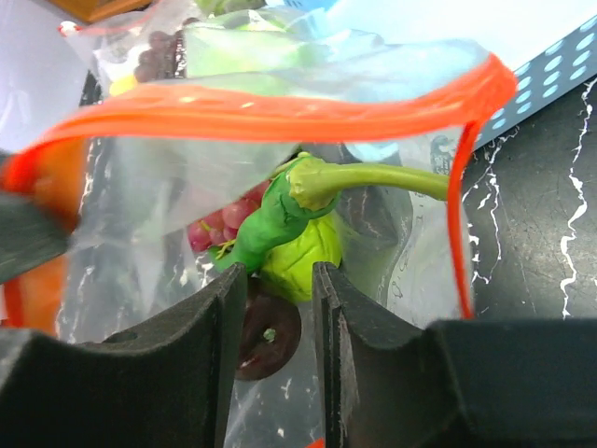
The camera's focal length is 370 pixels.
Please determine how far apart the surface at 509,281 and the surface at 531,171 are. Reply in plain English.
Around 7 cm.
camera to the surface at 148,72 longer than camera to the surface at 2,283? True or false?
true
How far into the scene is the surface at 332,260, counting from the camera? Reply in plain English.
Somewhere near 27 cm.
From the camera, how far is the surface at 531,171? Reply in plain English.
The surface at 531,171 sits about 22 cm away.
Which would the camera see as farther away: the surface at 509,281 or the surface at 48,287? Reply in plain English.
That would be the surface at 509,281.
What's the distance to the surface at 82,316 from the camera position? Reply in plain English.
I'd say 48 cm.
Tell me the distance between the surface at 148,72 and the surface at 82,316. Reply in plain English.
It comes to 34 cm.
